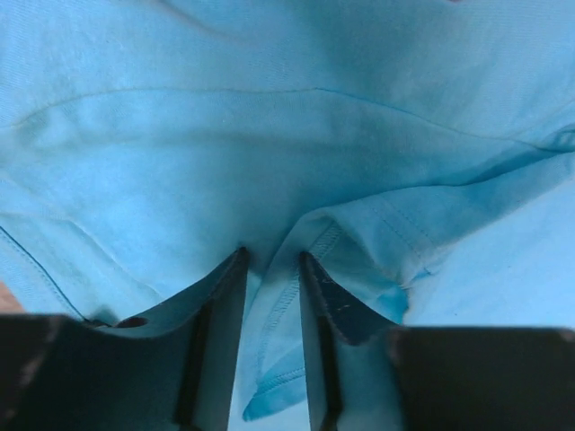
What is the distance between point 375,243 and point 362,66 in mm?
56

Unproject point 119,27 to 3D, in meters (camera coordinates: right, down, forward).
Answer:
(-0.044, -0.050, 0.091)

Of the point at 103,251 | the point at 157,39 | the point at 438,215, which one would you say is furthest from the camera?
the point at 103,251

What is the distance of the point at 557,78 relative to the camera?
108 mm

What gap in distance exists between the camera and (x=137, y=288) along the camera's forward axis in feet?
0.503

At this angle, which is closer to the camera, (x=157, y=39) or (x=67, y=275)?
(x=157, y=39)

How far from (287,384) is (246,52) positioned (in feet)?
0.550

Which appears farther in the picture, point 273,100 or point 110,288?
point 110,288

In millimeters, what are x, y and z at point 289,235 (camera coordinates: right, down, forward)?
(1, 7, 135)

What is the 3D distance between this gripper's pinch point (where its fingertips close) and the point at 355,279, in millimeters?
37

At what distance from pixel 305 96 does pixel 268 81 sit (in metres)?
0.012

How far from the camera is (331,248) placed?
14.2cm

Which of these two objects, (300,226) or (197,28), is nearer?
(197,28)

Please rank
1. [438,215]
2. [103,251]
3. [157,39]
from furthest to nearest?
[103,251] > [438,215] > [157,39]

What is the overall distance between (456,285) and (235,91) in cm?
13.9

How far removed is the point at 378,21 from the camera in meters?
0.097

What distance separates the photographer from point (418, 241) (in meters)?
0.114

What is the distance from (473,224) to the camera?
4.49 inches

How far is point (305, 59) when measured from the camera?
101mm

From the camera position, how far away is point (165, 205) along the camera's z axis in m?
0.128

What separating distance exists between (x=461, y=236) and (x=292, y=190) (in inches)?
2.28

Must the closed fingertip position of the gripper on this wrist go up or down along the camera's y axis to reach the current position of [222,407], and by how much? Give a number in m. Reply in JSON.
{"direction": "down", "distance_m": 0.034}

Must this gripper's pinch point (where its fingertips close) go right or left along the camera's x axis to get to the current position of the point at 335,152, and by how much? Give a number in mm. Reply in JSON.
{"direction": "right", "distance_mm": 22}

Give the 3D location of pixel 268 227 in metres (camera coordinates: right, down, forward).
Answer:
(-0.007, 0.004, 0.135)

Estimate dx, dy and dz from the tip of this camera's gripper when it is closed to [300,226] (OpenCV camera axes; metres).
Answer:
(0.011, -0.014, -0.017)

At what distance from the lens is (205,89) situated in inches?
4.08

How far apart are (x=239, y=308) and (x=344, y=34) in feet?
0.305
